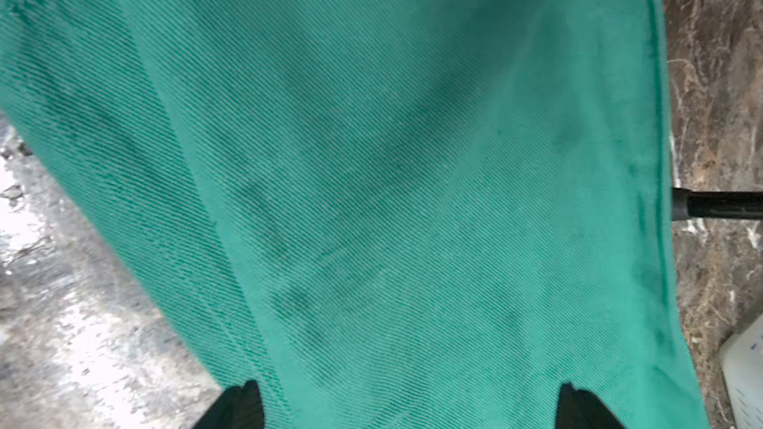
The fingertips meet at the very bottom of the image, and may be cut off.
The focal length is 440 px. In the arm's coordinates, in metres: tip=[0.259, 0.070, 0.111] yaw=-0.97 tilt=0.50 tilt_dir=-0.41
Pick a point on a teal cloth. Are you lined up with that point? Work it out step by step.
Teal cloth: pixel (309, 29)
Spot straight below the gripper: (329, 258)
Gap right in the picture ≈ -0.003 m
Gap up in the picture ≈ 0.079 m
Picture right, in the arm's axes = (cos(yaw), sin(yaw)) = (cos(-0.97), sin(-0.97)) = (0.565, -0.825)
Picture up, in the arm's axes = (-sin(yaw), cos(yaw)) = (0.825, 0.565)
Move = gap right × picture right + gap up × picture up = -0.003 × (0.565, -0.825) + 0.079 × (0.825, 0.565) = (0.063, 0.047) m
New position = tip + move = (0.259, 0.070) + (0.063, 0.047) = (0.322, 0.117) m
Length of the move = √(0.063² + 0.047²) = 0.079 m
Lined up (within 0.02 m)? 0.079 ≥ 0.02, so no
